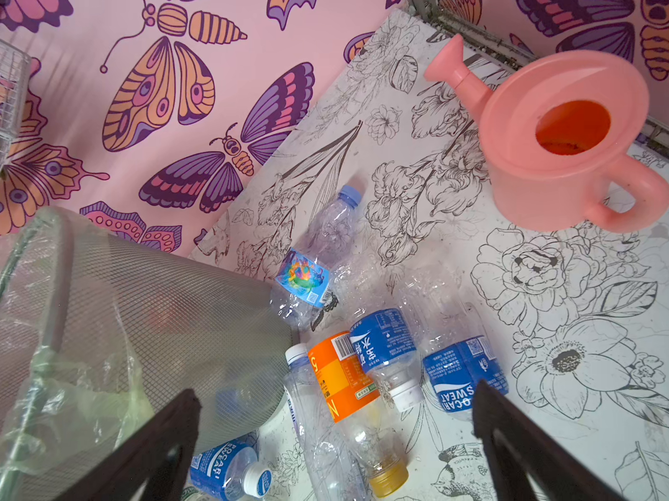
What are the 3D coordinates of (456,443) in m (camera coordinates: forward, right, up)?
(0.290, 0.125, -0.183)

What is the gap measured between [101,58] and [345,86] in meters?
0.351

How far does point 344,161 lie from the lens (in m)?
0.456

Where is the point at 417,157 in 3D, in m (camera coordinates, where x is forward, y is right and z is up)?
(0.385, 0.114, 0.119)

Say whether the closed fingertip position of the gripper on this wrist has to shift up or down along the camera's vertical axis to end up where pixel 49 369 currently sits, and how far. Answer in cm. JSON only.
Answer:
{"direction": "down", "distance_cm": 2.1}

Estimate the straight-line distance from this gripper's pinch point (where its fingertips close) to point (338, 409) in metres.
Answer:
0.236

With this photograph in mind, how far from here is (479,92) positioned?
0.856 feet

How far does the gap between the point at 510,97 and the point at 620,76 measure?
0.203ft

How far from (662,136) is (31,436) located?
56.2cm

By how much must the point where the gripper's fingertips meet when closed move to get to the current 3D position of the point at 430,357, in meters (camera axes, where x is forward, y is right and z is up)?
(0.173, 0.090, -0.046)

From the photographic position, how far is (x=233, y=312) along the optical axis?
13.53 inches

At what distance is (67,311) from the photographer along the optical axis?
0.195 metres

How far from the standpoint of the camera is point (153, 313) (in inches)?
9.98

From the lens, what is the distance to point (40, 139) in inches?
15.72

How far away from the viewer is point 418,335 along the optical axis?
30.4 cm

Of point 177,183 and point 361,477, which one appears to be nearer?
point 361,477

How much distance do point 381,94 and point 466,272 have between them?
0.293 m

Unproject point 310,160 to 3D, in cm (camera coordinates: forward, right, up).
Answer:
(50.0, -4.3, 15.0)

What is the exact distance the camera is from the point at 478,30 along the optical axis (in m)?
0.425

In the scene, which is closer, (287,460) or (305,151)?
(287,460)

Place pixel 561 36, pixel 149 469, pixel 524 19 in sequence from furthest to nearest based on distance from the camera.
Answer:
pixel 524 19 > pixel 561 36 > pixel 149 469

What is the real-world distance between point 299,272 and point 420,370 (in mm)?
184

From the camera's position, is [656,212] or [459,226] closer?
[656,212]

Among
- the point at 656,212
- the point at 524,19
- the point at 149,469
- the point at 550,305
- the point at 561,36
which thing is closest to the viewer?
the point at 149,469

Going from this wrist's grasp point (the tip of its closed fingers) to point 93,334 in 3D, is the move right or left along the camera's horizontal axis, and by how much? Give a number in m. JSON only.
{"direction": "left", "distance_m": 0.173}

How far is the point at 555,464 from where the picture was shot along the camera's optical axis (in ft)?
0.207

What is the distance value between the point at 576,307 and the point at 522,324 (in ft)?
0.154
